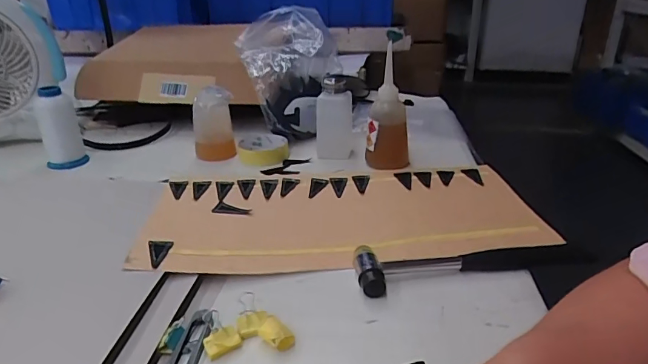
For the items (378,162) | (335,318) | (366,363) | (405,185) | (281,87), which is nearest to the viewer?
(366,363)

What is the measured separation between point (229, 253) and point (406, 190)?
0.825 feet

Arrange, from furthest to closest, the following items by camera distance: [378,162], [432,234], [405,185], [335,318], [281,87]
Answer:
1. [281,87]
2. [378,162]
3. [405,185]
4. [432,234]
5. [335,318]

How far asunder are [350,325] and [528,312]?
0.503ft

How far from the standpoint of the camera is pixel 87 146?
2.528ft

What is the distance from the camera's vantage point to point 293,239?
505 mm

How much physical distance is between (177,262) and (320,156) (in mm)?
353

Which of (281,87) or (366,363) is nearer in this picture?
(366,363)

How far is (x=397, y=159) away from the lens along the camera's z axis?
2.323ft

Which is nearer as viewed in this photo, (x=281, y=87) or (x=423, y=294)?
(x=423, y=294)

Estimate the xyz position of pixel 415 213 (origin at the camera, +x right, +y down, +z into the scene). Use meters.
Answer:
(0.110, 0.038, 0.557)

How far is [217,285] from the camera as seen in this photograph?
445 millimetres

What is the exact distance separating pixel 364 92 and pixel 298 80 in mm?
166

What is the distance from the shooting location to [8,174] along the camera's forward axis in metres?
0.69

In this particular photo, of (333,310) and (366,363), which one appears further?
(333,310)

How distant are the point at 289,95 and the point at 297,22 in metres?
0.18

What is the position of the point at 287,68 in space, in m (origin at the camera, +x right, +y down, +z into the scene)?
(-0.066, -0.204, 0.829)

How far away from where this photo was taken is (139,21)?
3.744ft

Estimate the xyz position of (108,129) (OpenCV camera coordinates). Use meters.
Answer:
(-0.418, -0.103, 0.894)

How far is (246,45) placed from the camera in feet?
2.79

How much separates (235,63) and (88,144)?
0.29m

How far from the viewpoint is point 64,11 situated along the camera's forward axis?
116.3 cm

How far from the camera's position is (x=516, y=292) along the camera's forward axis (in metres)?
0.42
